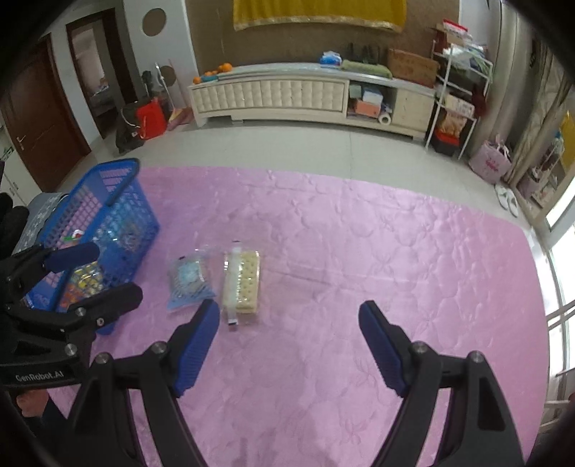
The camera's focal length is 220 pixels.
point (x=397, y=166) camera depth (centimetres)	101.4
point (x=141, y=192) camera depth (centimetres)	24.6
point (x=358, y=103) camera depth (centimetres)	109.0
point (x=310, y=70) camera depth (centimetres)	96.8
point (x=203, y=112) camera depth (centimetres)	129.8
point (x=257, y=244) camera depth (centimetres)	28.3
